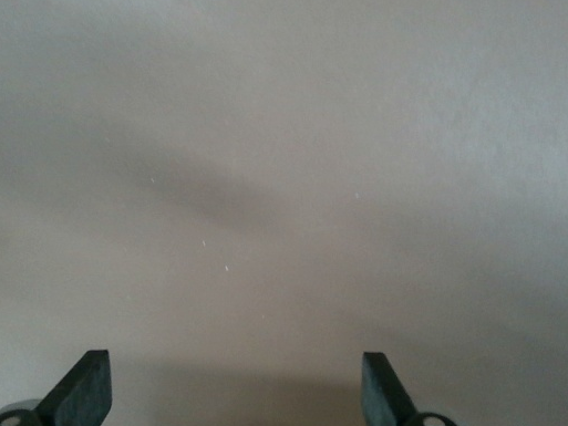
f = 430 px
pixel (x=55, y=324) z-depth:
34.6 centimeters
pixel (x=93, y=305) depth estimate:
33.8 centimeters
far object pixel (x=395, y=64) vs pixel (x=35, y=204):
Pixel (x=35, y=204)
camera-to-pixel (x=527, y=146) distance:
28.4 centimeters
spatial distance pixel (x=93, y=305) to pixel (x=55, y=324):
4.1 centimeters
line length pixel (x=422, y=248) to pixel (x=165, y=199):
18.7 centimeters
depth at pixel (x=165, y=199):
31.0 centimeters
